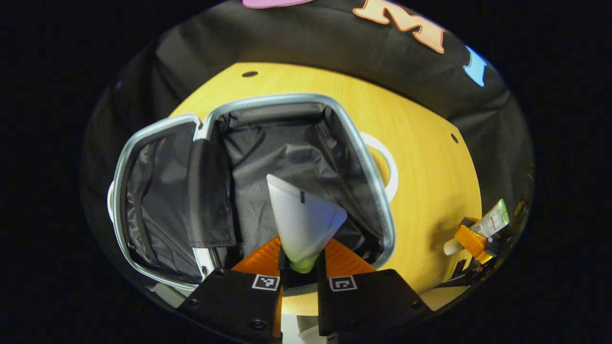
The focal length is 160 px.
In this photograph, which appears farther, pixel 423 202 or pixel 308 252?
pixel 423 202

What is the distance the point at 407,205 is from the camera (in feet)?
0.88

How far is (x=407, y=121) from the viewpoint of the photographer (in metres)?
0.39

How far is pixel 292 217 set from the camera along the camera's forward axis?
0.270ft

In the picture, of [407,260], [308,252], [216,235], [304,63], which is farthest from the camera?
[304,63]

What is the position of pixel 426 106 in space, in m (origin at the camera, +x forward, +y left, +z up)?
(0.441, -0.518, 0.331)

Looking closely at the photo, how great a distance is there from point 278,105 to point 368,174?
20.1 centimetres

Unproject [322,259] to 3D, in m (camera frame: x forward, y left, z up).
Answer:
(0.090, -0.012, -0.067)

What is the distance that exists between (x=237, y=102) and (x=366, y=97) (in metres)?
0.38

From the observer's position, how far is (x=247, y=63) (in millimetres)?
435

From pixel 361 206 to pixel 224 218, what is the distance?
18.9 cm

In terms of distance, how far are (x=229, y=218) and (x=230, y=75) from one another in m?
0.54

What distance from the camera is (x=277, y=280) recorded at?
0.06 meters

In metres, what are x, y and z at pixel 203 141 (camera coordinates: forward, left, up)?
(0.177, 0.145, 0.053)

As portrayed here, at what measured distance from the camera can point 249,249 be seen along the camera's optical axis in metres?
0.18

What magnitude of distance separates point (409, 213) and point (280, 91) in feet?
1.53

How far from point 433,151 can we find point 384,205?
0.38 m

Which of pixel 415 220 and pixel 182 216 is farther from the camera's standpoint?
pixel 415 220

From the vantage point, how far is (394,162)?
235 millimetres

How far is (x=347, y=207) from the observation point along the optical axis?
0.737 ft

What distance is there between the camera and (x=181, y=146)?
197 millimetres

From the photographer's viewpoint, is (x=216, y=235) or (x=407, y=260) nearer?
(x=216, y=235)

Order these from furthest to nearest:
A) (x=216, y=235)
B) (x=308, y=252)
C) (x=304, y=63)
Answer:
(x=304, y=63)
(x=216, y=235)
(x=308, y=252)
